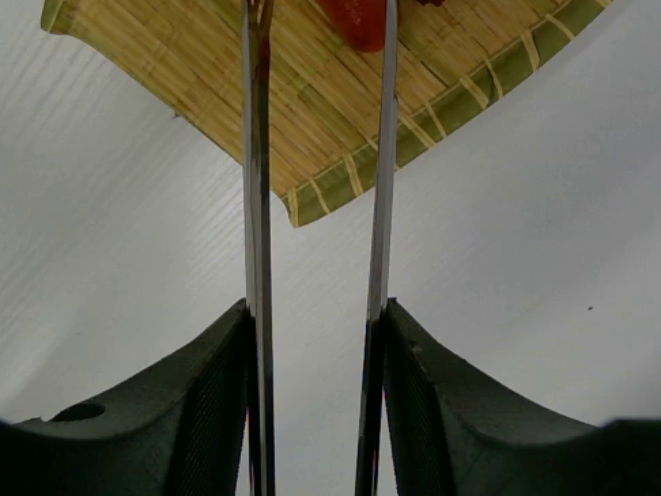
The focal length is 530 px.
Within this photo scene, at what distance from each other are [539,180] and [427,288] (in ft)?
0.263

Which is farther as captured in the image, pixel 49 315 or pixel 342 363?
pixel 342 363

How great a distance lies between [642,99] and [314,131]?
0.157 meters

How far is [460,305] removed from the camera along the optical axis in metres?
0.299

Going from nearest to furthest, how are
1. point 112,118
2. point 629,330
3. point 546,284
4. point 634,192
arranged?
point 112,118, point 634,192, point 546,284, point 629,330

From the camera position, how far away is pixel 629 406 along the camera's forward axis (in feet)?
1.156

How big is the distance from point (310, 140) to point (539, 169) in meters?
0.119

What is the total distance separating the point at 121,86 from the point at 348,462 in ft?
0.883

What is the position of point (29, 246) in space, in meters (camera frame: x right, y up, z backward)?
(-0.148, 0.001, -0.258)

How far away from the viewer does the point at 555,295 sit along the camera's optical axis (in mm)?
301

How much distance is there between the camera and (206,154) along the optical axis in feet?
0.798

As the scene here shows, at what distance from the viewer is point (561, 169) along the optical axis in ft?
0.859

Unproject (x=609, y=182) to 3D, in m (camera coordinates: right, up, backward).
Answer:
(0.141, 0.033, -0.268)

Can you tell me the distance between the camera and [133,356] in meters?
0.298

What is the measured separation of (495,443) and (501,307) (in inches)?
10.37

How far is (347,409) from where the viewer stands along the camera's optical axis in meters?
0.331

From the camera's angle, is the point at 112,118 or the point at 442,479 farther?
the point at 112,118

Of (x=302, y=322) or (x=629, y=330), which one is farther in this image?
(x=629, y=330)

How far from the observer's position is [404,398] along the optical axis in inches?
3.82

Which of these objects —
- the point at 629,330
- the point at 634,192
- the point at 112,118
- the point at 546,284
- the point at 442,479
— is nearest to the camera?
the point at 442,479

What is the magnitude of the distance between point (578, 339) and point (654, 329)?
0.047 meters

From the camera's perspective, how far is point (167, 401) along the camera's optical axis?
3.06 inches

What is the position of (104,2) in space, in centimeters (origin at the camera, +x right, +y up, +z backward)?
(-8.0, 8.7, -18.4)
